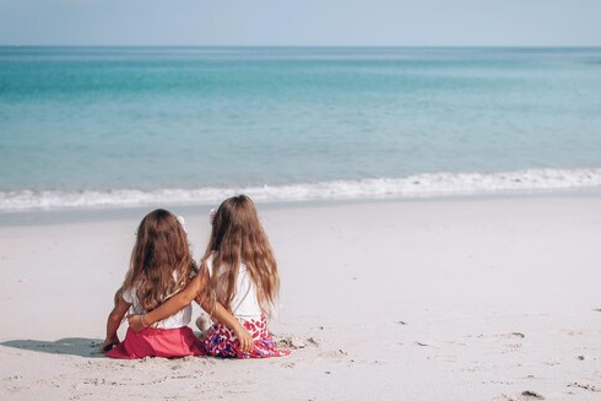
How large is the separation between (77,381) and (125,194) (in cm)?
918

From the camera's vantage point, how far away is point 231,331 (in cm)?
485

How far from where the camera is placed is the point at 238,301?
493cm

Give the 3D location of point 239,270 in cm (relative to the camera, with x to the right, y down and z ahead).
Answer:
(-39, 45, 492)

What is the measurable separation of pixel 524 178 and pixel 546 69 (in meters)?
64.0

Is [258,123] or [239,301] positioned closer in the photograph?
[239,301]

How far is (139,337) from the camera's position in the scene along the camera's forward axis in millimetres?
4849

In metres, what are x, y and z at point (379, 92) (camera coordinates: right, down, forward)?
(4.28, -5.84, 41.87)

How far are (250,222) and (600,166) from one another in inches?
531

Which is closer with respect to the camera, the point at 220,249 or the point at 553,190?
the point at 220,249

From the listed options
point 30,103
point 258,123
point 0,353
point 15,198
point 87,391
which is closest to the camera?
point 87,391

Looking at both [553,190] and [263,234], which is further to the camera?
[553,190]

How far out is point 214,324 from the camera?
4957 millimetres

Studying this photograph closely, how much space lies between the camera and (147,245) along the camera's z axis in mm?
4823

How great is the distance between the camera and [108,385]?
4300 mm

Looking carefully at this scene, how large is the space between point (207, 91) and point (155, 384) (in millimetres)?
38598

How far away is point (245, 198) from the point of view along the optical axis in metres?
4.93

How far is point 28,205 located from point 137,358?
325 inches

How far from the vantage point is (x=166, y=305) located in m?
4.81

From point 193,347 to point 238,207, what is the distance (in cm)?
95

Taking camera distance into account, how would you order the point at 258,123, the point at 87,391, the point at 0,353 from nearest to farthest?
the point at 87,391
the point at 0,353
the point at 258,123

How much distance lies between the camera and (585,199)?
12101 mm

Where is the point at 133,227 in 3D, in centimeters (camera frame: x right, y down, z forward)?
(-215, 35, 996)
